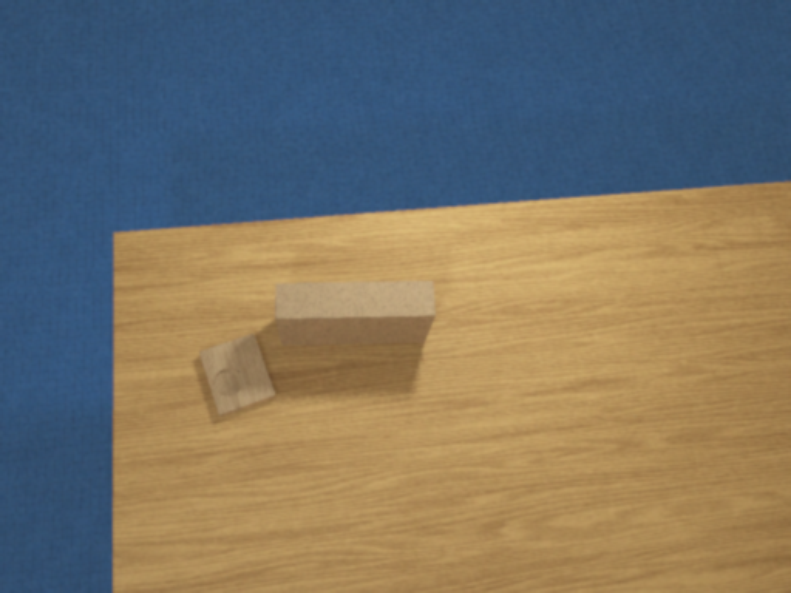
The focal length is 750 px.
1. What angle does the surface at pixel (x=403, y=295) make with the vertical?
Approximately 90°
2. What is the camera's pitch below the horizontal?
Approximately 70°
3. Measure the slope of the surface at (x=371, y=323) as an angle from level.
Approximately 89°
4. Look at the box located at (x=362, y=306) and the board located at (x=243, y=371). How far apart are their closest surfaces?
Approximately 1.3 in
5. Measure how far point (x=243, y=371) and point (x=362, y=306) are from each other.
Approximately 8.6 in
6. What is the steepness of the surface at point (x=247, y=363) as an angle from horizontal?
Approximately 1°
